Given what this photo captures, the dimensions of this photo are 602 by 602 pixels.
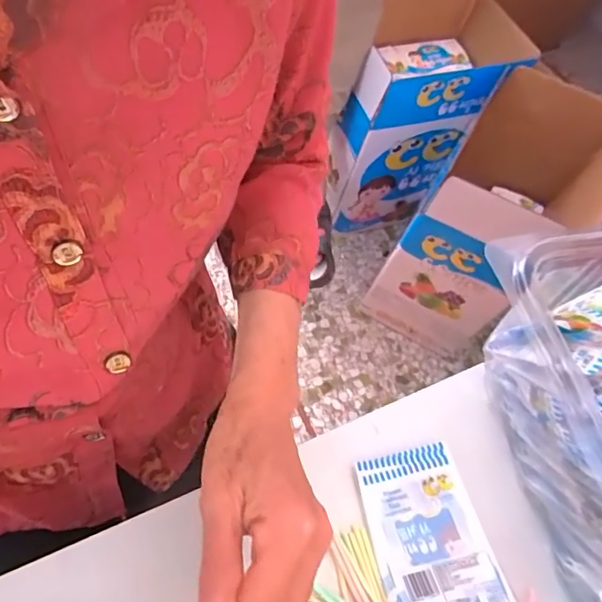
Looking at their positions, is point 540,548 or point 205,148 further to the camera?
point 540,548

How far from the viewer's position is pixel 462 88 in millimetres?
942

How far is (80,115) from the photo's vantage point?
21.1cm

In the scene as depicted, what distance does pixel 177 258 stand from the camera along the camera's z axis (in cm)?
28.4

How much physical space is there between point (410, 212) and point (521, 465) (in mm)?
923

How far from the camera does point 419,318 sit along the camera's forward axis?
1139 millimetres

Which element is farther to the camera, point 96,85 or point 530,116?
point 530,116

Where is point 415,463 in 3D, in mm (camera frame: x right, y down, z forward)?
(78, 117, 396)

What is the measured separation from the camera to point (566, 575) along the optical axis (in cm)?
38.2

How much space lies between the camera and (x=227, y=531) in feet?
0.822

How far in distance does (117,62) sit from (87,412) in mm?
216

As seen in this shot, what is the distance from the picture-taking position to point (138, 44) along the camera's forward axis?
205 millimetres

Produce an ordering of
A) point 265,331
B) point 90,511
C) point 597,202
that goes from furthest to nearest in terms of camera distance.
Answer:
point 597,202, point 90,511, point 265,331

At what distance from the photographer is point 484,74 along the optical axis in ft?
3.066

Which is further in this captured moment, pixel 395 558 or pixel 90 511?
pixel 90 511

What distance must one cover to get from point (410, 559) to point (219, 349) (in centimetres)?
22.3

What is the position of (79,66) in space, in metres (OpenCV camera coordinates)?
(-0.090, -0.096, 0.193)

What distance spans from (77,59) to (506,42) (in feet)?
3.394

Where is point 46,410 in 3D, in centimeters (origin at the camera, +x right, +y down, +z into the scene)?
(-15.5, 6.6, 29.5)

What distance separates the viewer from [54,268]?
0.240 metres

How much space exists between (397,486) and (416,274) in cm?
66.6

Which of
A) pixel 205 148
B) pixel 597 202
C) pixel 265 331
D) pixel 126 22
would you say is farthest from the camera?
pixel 597 202

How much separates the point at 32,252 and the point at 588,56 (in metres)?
1.899
